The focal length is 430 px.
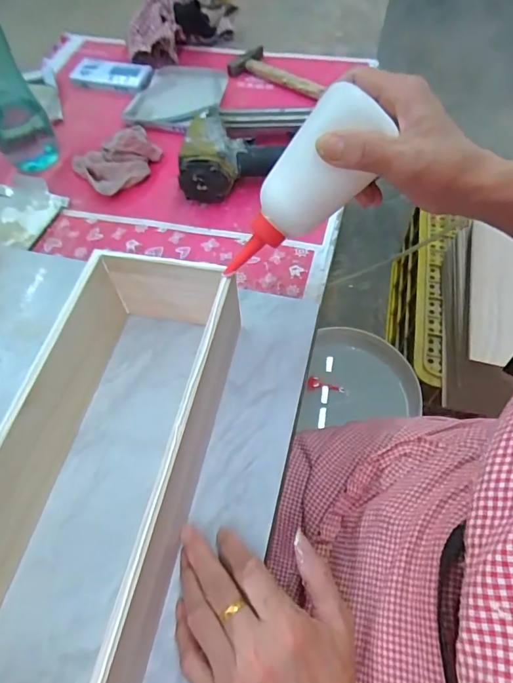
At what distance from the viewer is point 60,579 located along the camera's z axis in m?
0.325

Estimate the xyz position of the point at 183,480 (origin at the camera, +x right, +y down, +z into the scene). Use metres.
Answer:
(-0.058, 0.111, 0.346)

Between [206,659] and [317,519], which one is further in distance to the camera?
[317,519]

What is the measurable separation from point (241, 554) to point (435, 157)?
294mm

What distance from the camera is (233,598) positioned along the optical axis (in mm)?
281

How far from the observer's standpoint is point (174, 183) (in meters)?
0.571

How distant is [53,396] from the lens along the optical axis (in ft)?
1.106

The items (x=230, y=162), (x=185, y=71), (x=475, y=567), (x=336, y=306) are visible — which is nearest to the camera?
(x=475, y=567)

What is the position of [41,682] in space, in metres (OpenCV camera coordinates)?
(-0.143, 0.227, 0.288)

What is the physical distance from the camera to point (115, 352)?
0.427 metres

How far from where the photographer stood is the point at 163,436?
14.82 inches

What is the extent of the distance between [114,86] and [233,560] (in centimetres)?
71.2

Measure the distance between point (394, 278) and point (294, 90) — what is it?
70.7cm

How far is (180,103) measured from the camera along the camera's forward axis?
2.158ft

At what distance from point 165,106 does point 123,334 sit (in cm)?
41.4

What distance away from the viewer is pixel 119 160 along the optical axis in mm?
560

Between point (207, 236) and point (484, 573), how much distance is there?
432 mm

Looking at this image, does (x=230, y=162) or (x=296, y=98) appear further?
(x=296, y=98)

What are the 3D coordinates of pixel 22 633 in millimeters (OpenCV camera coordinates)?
(-165, 206, 305)

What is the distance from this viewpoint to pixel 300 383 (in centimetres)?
40.1

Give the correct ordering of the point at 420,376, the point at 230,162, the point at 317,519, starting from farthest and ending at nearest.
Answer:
1. the point at 420,376
2. the point at 230,162
3. the point at 317,519

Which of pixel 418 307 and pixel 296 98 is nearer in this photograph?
pixel 296 98

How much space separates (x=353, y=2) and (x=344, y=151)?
757 mm
